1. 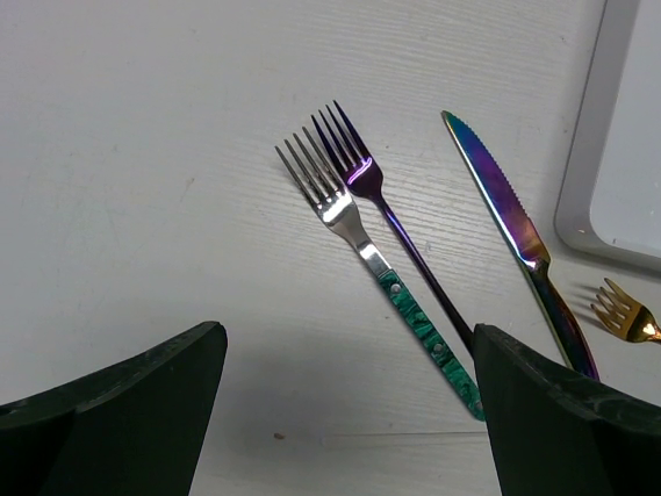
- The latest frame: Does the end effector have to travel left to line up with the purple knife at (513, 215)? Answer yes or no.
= no
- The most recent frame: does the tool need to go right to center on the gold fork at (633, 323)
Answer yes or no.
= yes
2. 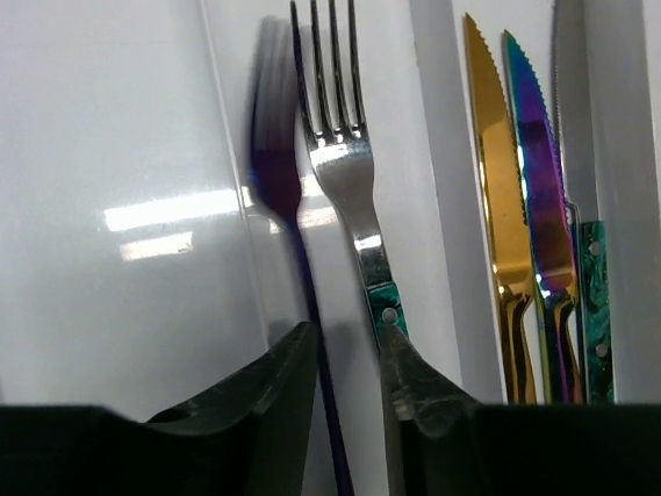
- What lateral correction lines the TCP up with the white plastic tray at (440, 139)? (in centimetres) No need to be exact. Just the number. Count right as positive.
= 3
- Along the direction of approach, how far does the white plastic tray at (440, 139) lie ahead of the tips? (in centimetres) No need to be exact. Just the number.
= 7
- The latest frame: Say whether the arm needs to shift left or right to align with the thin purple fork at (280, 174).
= left
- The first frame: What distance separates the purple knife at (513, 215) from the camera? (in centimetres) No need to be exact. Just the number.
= 30
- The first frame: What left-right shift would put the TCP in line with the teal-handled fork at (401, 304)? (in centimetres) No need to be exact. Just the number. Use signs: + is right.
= 3
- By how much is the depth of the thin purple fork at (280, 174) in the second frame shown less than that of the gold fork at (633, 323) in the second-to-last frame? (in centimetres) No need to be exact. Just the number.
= 13
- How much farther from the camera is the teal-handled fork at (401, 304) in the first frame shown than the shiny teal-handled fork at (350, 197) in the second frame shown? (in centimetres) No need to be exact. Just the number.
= 11
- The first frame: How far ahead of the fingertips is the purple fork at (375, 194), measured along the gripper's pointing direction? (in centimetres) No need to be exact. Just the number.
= 14
